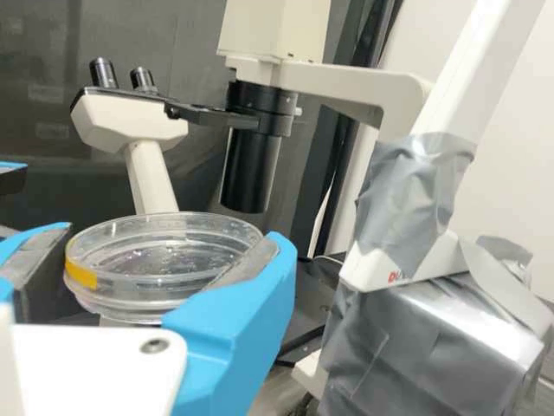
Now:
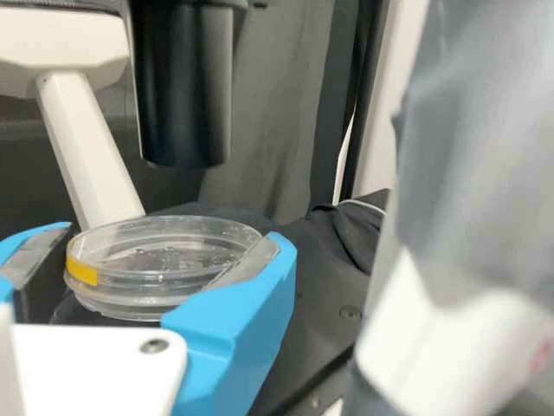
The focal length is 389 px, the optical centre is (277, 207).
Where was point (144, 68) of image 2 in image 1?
[233, 159]
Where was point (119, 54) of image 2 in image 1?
[181, 133]
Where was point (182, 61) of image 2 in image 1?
[254, 158]
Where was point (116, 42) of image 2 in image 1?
[181, 126]
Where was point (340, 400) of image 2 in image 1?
[316, 347]
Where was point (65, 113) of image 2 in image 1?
[146, 168]
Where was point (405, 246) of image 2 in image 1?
[351, 236]
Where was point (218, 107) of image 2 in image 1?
[266, 182]
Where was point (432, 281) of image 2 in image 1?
[356, 244]
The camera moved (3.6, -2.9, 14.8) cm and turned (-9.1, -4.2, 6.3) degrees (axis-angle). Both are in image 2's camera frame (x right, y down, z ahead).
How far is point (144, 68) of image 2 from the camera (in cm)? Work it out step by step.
Same point in image 1: (233, 159)
Lens distortion: small
Without the rotation = (233, 159) rotated by (9.1, 4.2, -6.3) degrees = (252, 99)
Shift in x = 252 - 144 = 108 px
Pixels from centre = 252 - 277 = -25 px
Depth = (focal length * move right - pixels from centre * move ahead) / shift = (389 * 3.6 - (-25) * 14.8) / 108 = (1400.4 - (-370)) / 108 = 1770.4 / 108 = 16.4 cm
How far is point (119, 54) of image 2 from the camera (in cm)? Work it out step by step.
Same point in image 1: (181, 133)
Lens distortion: small
Without the rotation = (181, 133) rotated by (9.1, 4.2, -6.3) degrees = (196, 78)
Shift in x = 196 - 119 = 77 px
Pixels from centre = 196 - 277 = -81 px
Depth = (focal length * move right - pixels from centre * move ahead) / shift = (389 * 3.6 - (-81) * 14.8) / 77 = (1400.4 - (-1198.8)) / 77 = 2599.2 / 77 = 33.8 cm
